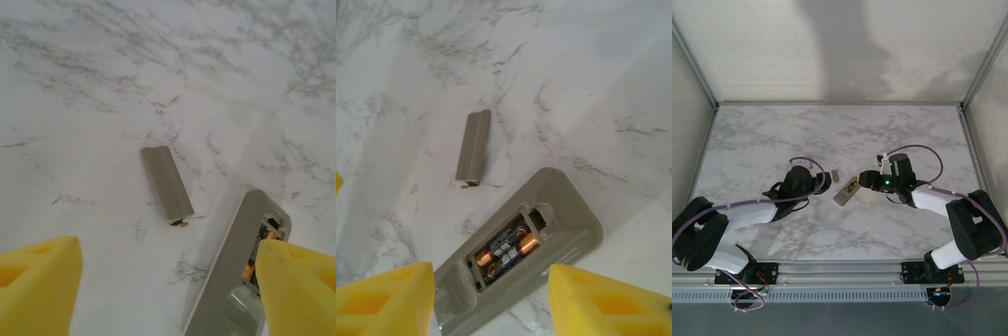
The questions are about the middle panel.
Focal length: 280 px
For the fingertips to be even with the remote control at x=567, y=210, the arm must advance 0.042 m.
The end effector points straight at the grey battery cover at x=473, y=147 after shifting 0.013 m left and 0.003 m up.
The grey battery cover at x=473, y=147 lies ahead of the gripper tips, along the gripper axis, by 0.121 m.
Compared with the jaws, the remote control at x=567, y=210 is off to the right.
